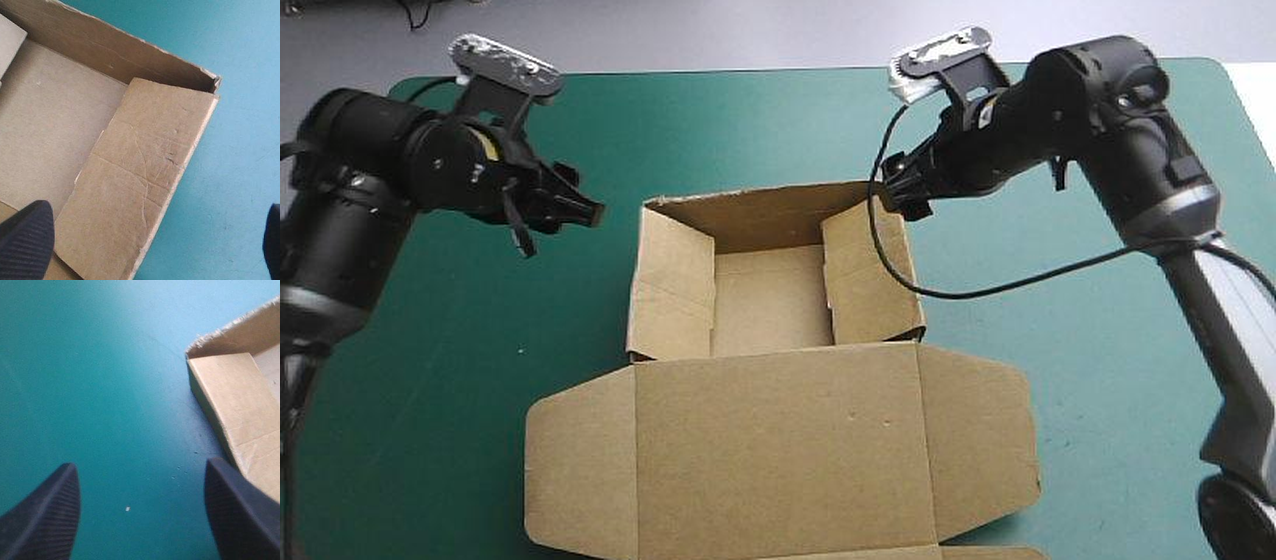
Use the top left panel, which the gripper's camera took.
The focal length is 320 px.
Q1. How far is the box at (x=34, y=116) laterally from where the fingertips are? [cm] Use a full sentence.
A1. For the fingers to line up with the box at (x=34, y=116), the hand should shift 14.0 centimetres to the left.

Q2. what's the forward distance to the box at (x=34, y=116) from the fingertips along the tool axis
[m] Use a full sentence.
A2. Moving straight along its axis, the tool tip reaches the level of the box at (x=34, y=116) after 0.248 metres.

